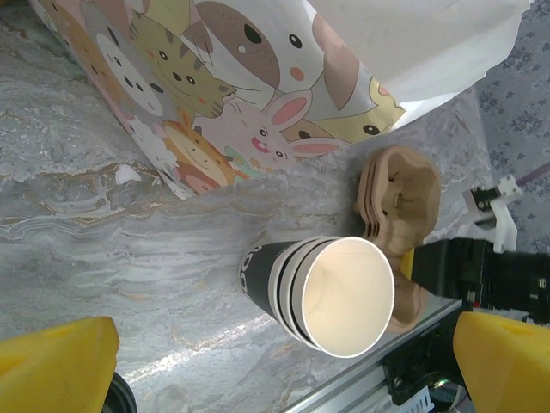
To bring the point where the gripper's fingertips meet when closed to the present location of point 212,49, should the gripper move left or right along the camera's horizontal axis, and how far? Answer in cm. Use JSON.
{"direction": "left", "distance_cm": 2.5}

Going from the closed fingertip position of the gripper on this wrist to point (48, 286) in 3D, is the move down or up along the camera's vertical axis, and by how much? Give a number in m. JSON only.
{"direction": "down", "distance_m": 0.031}

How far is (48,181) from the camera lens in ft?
0.920

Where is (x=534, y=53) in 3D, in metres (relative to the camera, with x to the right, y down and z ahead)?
(0.434, -0.261, 0.568)

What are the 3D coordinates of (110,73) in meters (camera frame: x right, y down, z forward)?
(-0.104, -0.082, 0.206)

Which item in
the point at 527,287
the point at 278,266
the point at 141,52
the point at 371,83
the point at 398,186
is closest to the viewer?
the point at 371,83

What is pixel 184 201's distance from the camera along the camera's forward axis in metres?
0.335

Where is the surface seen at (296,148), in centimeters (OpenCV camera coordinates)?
(0.7, -2.4, 14.2)

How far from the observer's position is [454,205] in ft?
1.781

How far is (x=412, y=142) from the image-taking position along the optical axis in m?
0.500

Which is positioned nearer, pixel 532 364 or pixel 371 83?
pixel 532 364

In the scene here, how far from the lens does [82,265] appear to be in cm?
29.0

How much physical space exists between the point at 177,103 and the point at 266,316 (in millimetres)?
268

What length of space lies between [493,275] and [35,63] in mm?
451

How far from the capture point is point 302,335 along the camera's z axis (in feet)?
0.797

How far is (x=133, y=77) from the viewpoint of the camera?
0.183m

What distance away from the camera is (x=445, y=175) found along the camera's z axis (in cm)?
53.6

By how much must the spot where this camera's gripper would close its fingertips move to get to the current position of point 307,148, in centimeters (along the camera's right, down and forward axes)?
(1.0, -5.9, 4.4)

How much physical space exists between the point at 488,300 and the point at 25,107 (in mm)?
447

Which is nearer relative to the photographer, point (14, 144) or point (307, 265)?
point (307, 265)

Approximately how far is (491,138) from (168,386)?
0.695 meters

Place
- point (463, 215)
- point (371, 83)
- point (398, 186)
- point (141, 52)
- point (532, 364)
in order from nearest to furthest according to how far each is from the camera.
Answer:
point (532, 364), point (371, 83), point (141, 52), point (398, 186), point (463, 215)

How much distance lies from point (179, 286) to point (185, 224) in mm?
61

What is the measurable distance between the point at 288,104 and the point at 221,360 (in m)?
0.306

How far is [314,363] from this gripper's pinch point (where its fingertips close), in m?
0.347

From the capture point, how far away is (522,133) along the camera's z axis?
0.610 m
